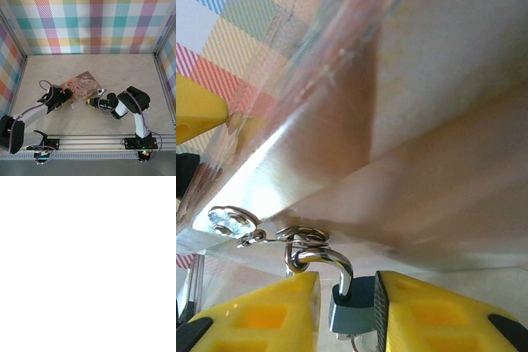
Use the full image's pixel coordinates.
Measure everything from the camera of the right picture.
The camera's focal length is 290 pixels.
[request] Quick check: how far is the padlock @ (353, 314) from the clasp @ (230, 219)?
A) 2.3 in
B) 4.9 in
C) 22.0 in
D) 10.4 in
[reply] A
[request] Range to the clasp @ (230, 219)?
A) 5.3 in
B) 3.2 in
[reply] B
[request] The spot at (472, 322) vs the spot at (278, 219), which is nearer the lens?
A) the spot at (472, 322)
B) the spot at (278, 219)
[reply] A
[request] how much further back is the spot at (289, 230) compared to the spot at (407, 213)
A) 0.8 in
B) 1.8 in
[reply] A
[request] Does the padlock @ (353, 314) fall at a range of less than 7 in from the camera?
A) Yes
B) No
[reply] A
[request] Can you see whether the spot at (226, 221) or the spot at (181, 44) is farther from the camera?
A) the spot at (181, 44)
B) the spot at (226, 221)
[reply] A
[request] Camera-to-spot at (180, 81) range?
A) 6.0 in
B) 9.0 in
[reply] A
